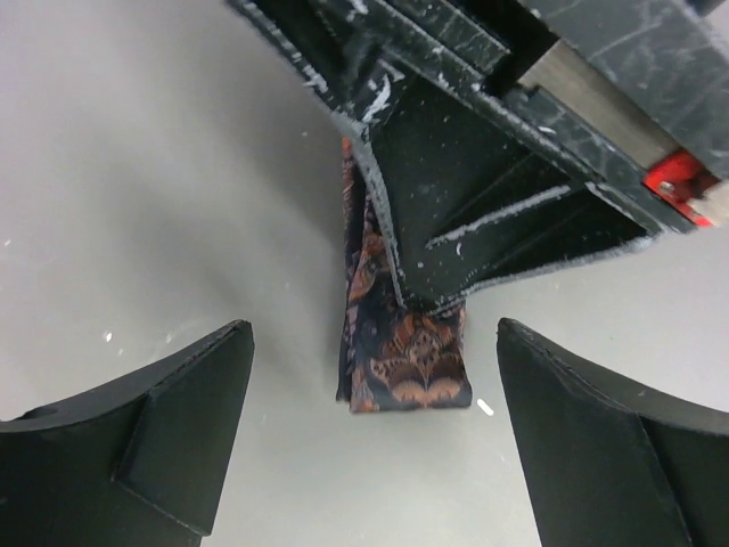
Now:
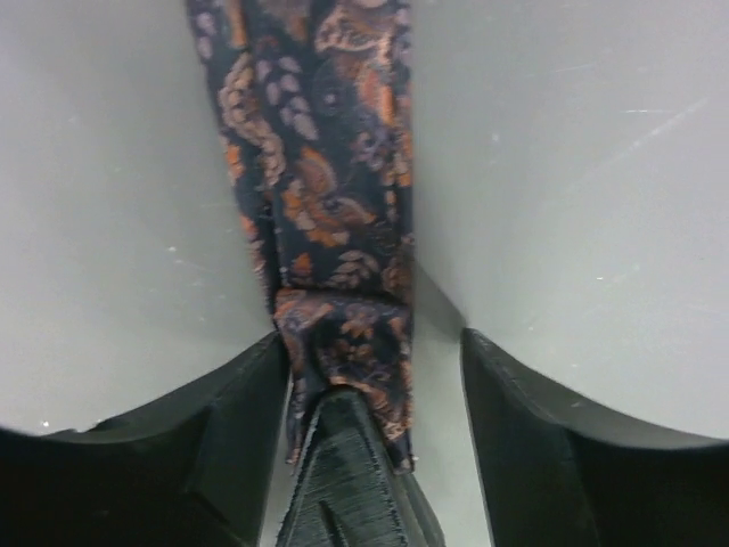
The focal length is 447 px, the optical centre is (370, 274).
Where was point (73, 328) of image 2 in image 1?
[169, 212]
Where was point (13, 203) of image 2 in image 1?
[168, 77]
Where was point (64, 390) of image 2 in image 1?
[129, 290]
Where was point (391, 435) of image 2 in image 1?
moved
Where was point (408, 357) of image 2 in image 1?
moved
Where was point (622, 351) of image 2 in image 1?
[659, 274]
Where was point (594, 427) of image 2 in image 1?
on the gripper
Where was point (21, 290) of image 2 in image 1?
[137, 163]
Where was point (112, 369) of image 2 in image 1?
[189, 266]
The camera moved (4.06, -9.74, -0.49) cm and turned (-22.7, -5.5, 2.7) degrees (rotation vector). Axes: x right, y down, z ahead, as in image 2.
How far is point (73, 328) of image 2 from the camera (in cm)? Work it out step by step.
Same point in image 1: (169, 212)
Lens distortion: small
Corrected for the turn = (169, 212) rotated by (22.7, 5.5, -2.7) degrees = (187, 27)
Disparity in y = 27 - 328 = -301 px
Pixels from centre = 27 - 274 = -247 px
Depth = (focal length * move down - pixels from centre * move ahead) / disparity = (447 * (-9.74) - (-247) * (-0.49)) / (-301) = (-4353.78 - 121.03) / (-301) = -4474.81 / (-301) = 14.9 cm
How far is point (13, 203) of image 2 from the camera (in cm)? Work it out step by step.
Same point in image 1: (168, 77)
Lens distortion: small
Corrected for the turn = (168, 77) rotated by (22.7, 5.5, -2.7) degrees = (149, -165)
Disparity in y = -165 - 203 = -368 px
Pixels from centre = -165 - 274 = -439 px
Depth = (focal length * move down - pixels from centre * move ahead) / disparity = (447 * (-9.74) - (-439) * (-0.49)) / (-368) = (-4353.78 - 215.11) / (-368) = -4568.89 / (-368) = 12.4 cm
